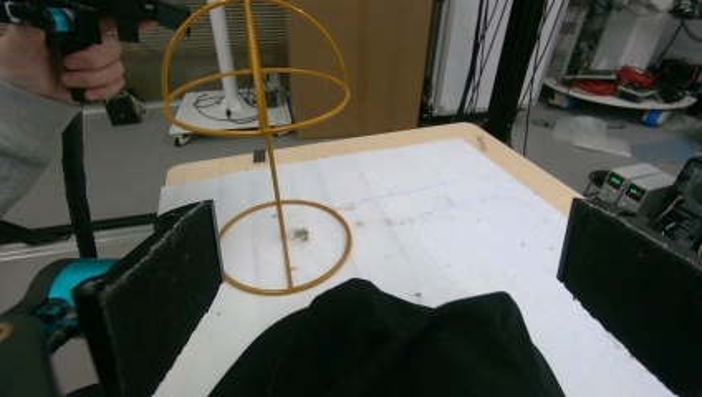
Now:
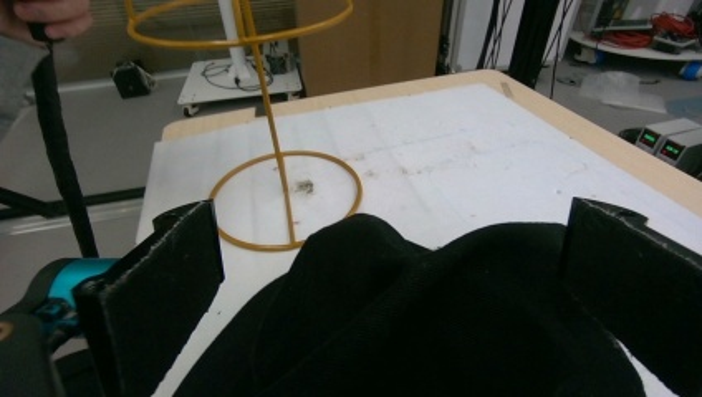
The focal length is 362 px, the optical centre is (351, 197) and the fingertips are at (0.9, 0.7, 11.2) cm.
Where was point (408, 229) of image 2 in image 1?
[392, 276]
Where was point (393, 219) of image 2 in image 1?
[379, 268]
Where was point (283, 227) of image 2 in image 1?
[282, 273]
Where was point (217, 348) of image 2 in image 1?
[238, 374]
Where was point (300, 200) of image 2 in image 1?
[297, 248]
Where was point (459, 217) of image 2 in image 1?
[436, 266]
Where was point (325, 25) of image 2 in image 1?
[327, 117]
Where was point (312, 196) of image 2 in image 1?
[307, 243]
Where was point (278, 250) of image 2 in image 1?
[278, 294]
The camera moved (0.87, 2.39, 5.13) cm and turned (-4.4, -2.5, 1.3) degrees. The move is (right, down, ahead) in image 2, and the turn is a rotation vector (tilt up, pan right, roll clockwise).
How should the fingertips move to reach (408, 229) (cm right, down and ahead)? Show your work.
Match in image 1: (392, 276)
Lens distortion: small
Without the rotation = (392, 276) rotated by (4.4, 2.5, -1.3) degrees = (409, 247)
Disparity in y = 247 - 229 = 18 px
Pixels from centre = 247 - 197 = 50 px
Depth = (focal length · move down - pixels from centre · move ahead) / disparity = (362 · 2.39 - 50 · 5.13) / 18 = (865.18 - 256.5) / 18 = 608.68 / 18 = 33.8 cm
Right of the camera = (x - centre x) · depth / focal length = (408 - 351) · 33.8 / 362 = 5.3 cm
Down from the camera = (y - centre y) · depth / focal length = (229 - 197) · 33.8 / 362 = 3.0 cm
Offset = (right, down, depth) - fingertips = (5.3, 3.0, 33.8) - (0.9, 0.7, 11.2) = (4.4, 2.3, 22.6) cm
Would the fingertips close on that exact spot? no
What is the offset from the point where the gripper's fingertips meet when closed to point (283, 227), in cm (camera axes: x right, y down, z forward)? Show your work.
Match in image 1: (282, 273)
Lens distortion: small
Without the rotation = (282, 273) rotated by (4.4, 2.5, -1.3) degrees = (300, 245)
Disparity in y = 245 - 227 = 18 px
Pixels from centre = 245 - 197 = 48 px
Depth = (focal length · move down - pixels from centre · move ahead) / disparity = (362 · 2.39 - 48 · 5.13) / 18 = (865.18 - 246.24) / 18 = 618.94 / 18 = 34.4 cm
Right of the camera = (x - centre x) · depth / focal length = (283 - 351) · 34.4 / 362 = -6.5 cm
Down from the camera = (y - centre y) · depth / focal length = (227 - 197) · 34.4 / 362 = 2.9 cm
Offset = (right, down, depth) - fingertips = (-6.5, 2.9, 34.4) - (0.9, 0.7, 11.2) = (-7.4, 2.2, 23.2) cm
Would the fingertips close on that exact spot? no
